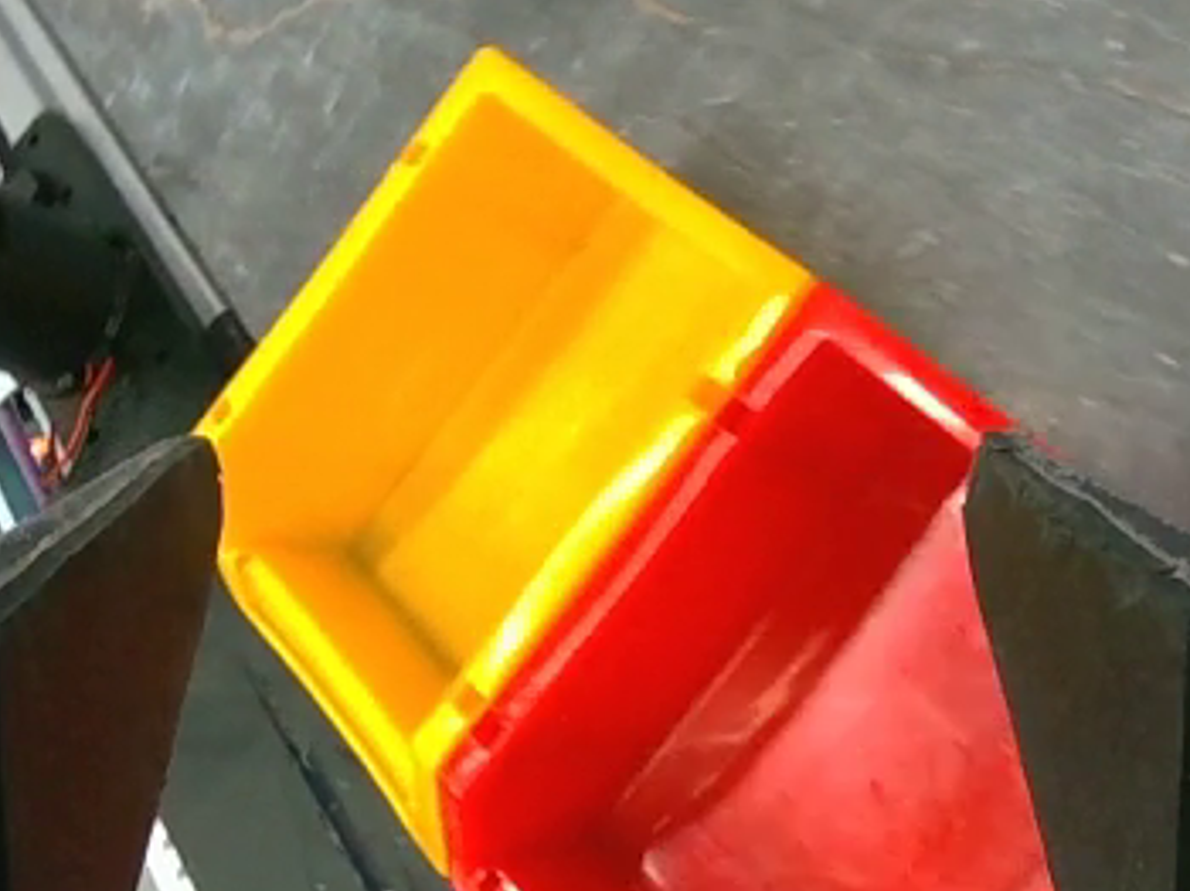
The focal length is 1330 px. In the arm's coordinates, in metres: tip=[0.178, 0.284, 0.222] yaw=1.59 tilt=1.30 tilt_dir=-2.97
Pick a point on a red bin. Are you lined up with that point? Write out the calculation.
Red bin: pixel (742, 821)
Where the gripper would land if lowered straight down: (1010, 658)
Gap right in the picture ≈ -0.072 m
Gap up in the picture ≈ -0.036 m
Picture right, in the arm's axes = (cos(yaw), sin(yaw)) = (cos(1.59), sin(1.59)) = (-0.019, 1.000)
Picture up, in the arm's axes = (-sin(yaw), cos(yaw)) = (-1.000, -0.019)
Move = gap right × picture right + gap up × picture up = -0.072 × (-0.019, 1.000) + (-0.036) × (-1.000, -0.019) = (0.037, -0.071) m
New position = tip + move = (0.178, 0.284) + (0.037, -0.071) = (0.215, 0.213) m
Distance to move = √(0.037² + (-0.071)²) = 0.080 m
Lined up (within 0.02 m)? 0.080 ≥ 0.02, so no
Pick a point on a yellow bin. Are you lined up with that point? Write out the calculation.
Yellow bin: pixel (532, 311)
Where the gripper would land if lowered straight down: (1010, 658)
Gap right in the picture ≈ -0.130 m
Gap up in the picture ≈ 0.113 m
Picture right, in the arm's axes = (cos(yaw), sin(yaw)) = (cos(1.59), sin(1.59)) = (-0.019, 1.000)
Picture up, in the arm's axes = (-sin(yaw), cos(yaw)) = (-1.000, -0.019)
Move = gap right × picture right + gap up × picture up = -0.130 × (-0.019, 1.000) + 0.113 × (-1.000, -0.019) = (-0.111, -0.132) m
New position = tip + move = (0.178, 0.284) + (-0.111, -0.132) = (0.067, 0.152) m
Distance to move = √((-0.111)² + (-0.132)²) = 0.172 m
Lined up (within 0.02 m)? 0.172 ≥ 0.02, so no
